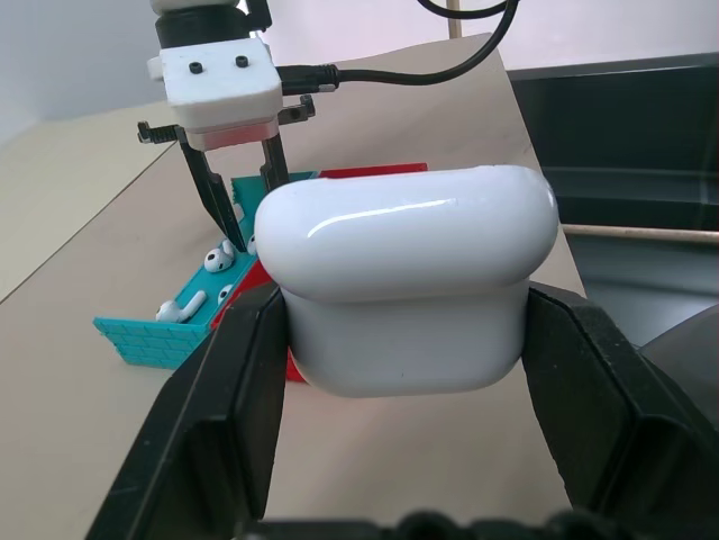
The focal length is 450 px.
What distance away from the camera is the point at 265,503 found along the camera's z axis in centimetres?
7.3

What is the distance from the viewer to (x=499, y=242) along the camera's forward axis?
72 millimetres

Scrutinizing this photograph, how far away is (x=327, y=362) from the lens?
8.9cm

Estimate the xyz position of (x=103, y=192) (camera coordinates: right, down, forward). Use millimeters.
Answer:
(-257, -80, 441)

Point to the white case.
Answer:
(407,286)

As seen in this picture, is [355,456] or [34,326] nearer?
[355,456]

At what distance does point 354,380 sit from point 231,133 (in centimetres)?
14.7

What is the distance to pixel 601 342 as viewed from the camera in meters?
0.07

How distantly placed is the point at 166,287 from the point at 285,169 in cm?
10.6

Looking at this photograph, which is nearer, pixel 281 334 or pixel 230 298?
pixel 281 334

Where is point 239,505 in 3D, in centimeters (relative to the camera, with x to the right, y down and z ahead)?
(-1.8, 3.6, 6.8)

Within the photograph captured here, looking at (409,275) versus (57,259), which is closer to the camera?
(409,275)

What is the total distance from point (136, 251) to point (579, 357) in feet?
1.08

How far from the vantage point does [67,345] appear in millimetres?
252

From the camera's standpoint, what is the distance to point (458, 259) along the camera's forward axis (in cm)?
7.2

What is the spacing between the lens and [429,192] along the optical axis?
0.07 metres

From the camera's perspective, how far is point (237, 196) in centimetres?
31.5

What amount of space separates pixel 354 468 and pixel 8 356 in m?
0.23
